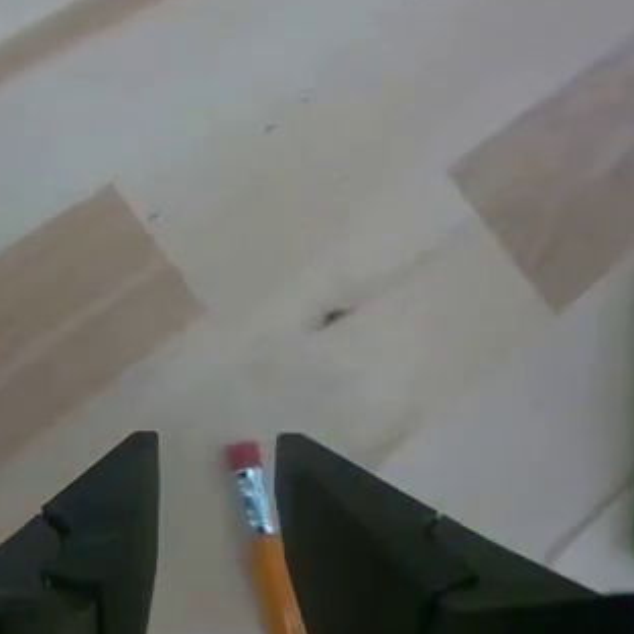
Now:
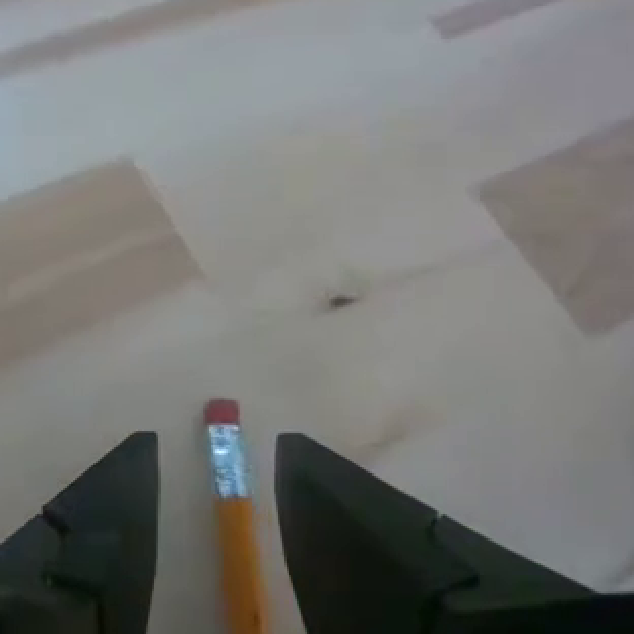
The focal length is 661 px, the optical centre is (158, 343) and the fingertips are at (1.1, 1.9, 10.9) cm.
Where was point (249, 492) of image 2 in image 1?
[275, 527]
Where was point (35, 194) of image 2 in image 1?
[23, 244]
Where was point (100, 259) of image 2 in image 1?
[102, 308]
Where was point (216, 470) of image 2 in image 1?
[245, 511]
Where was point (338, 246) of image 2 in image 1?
[326, 257]
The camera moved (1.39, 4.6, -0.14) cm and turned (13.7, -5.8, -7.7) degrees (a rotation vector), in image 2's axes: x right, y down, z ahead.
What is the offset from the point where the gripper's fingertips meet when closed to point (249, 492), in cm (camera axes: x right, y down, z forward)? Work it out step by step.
Same point in image 1: (275, 527)
Lens distortion: small
With the camera's turn undone = (275, 527) rotated by (-13.7, 5.8, 7.7) degrees = (321, 741)
Disparity in y = 741 - 492 = 249 px
Pixels from centre = 741 - 343 = 398 px
Depth = (focal length * move down - pixels from centre * move ahead) / disparity = (661 * 4.6 - 398 * (-0.14)) / 249 = (3040.6 - (-55.72)) / 249 = 3096.32 / 249 = 12.4 cm
Right of the camera = (x - centre x) * depth / focal length = (249 - 158) * 12.4 / 661 = 1.7 cm
Down from the camera = (y - centre y) * depth / focal length = (492 - 343) * 12.4 / 661 = 2.8 cm
From the fingertips = (right, down, depth) - fingertips = (1.7, 2.8, 12.4) - (1.1, 1.9, 10.9) = (0.6, 0.9, 1.5) cm
If I closed now, would that point be between the fingertips? maybe
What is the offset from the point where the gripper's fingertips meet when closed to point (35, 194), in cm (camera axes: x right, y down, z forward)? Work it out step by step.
Same point in image 1: (23, 244)
Lens distortion: small
With the camera's turn undone = (23, 244) rotated by (-13.7, 5.8, 7.7) degrees = (96, 391)
Disparity in y = 391 - 194 = 197 px
Pixels from centre = 391 - 343 = 48 px
Depth = (focal length * move down - pixels from centre * move ahead) / disparity = (661 * 4.6 - 48 * (-0.14)) / 197 = (3040.6 - (-6.72)) / 197 = 3047.32 / 197 = 15.5 cm
Right of the camera = (x - centre x) * depth / focal length = (35 - 158) * 15.5 / 661 = -2.9 cm
Down from the camera = (y - centre y) * depth / focal length = (194 - 343) * 15.5 / 661 = -3.5 cm
From the fingertips = (right, down, depth) - fingertips = (-2.9, -3.5, 15.5) - (1.1, 1.9, 10.9) = (-4.0, -5.4, 4.6) cm
If I closed now, would that point be between the fingertips? no
